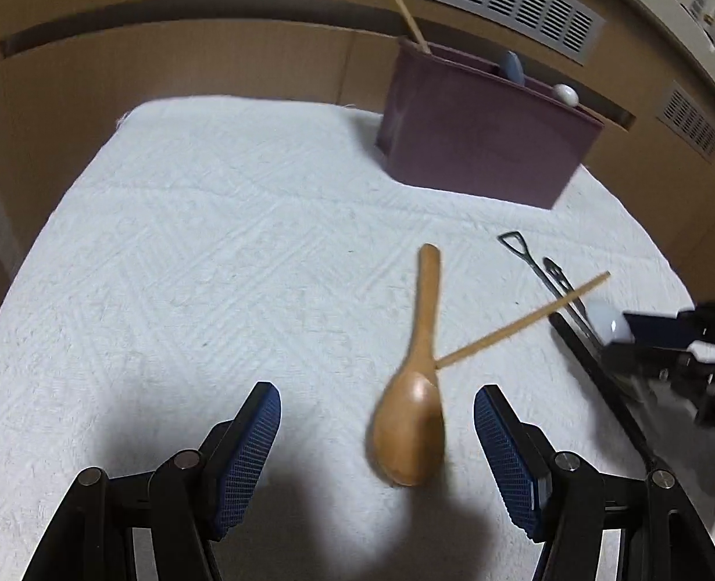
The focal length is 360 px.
Give the depth of the surface at (250, 486) relative to the camera.
8.4cm.

What's the camera's distance to the surface at (616, 335)?
15.9cm.

What's the depth to the surface at (666, 440)?
14.1cm.

Distance of the surface at (293, 565) from camera < 16cm?
Yes.

